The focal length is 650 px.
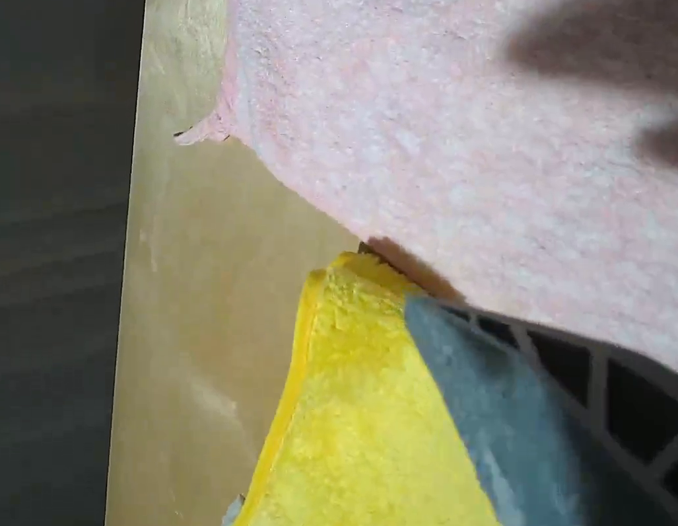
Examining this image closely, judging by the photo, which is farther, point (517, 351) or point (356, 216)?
point (356, 216)

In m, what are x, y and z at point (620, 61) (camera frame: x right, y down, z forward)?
(0.079, -0.053, 0.180)

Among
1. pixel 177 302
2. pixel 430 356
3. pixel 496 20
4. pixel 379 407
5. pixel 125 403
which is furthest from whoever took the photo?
pixel 125 403

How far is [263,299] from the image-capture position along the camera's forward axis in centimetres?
35.4

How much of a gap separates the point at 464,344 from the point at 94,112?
1.00 m

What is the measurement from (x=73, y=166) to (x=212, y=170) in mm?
759

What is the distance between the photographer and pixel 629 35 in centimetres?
17.5

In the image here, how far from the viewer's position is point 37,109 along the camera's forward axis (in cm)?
91.1

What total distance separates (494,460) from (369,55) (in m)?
0.18

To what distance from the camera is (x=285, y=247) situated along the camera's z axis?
327 millimetres

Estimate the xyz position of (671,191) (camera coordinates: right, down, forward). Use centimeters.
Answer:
(9.0, -1.7, 18.2)

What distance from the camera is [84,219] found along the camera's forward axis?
110.2 cm

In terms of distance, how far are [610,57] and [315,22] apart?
0.402 ft

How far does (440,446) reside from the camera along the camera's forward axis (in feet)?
0.87

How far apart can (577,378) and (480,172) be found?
0.14m

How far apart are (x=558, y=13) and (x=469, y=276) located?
0.10 m

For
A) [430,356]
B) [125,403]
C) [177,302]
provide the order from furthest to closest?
1. [125,403]
2. [177,302]
3. [430,356]

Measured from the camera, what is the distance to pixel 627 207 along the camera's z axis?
192 millimetres

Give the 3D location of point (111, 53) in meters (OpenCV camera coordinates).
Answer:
(-0.349, -0.320, 0.939)

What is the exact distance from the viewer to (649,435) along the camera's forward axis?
0.278 ft

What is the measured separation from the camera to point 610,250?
20.0 centimetres

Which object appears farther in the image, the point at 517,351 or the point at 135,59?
the point at 135,59

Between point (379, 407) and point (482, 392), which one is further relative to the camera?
point (379, 407)
